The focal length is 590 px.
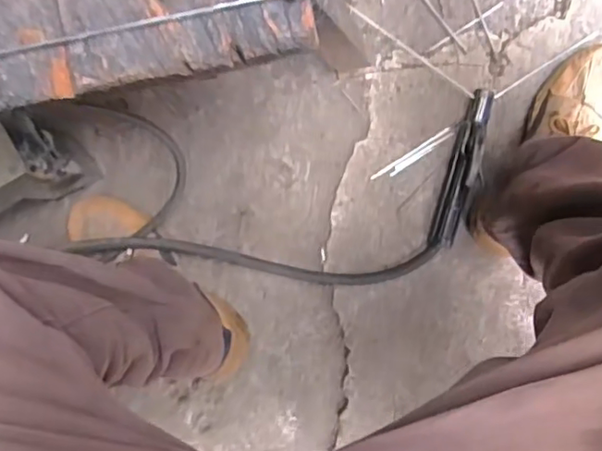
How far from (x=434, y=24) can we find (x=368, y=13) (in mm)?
84

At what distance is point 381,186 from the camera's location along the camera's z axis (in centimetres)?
75.7

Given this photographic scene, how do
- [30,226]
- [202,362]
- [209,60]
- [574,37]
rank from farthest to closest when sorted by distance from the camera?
[30,226] > [574,37] > [202,362] > [209,60]

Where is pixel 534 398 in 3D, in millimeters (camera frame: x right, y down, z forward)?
(120, 89, 292)

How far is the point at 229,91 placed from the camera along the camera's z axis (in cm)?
77.4

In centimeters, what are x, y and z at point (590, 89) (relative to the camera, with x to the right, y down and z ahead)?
(34.0, -16.0, 66.9)

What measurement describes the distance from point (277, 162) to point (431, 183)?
19.9 centimetres

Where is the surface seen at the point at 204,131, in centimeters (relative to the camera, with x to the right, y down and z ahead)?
(-12.0, -11.9, 78.0)

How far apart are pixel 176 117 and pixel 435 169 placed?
336mm

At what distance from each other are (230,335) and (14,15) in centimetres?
42.4

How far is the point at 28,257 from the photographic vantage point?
0.457m

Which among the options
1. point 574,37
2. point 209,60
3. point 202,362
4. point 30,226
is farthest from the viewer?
point 30,226

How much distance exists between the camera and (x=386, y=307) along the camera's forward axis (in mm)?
762

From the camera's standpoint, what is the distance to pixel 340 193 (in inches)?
30.11

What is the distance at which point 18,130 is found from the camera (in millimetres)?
637

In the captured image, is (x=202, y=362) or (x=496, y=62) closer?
(x=202, y=362)

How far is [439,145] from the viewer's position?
2.425 feet

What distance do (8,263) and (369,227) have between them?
43.3 cm

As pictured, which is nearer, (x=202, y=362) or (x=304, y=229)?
(x=202, y=362)

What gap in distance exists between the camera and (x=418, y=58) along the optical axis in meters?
0.738

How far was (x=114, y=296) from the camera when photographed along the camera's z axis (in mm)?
530

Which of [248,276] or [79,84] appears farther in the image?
[248,276]

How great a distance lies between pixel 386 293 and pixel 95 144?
420 millimetres
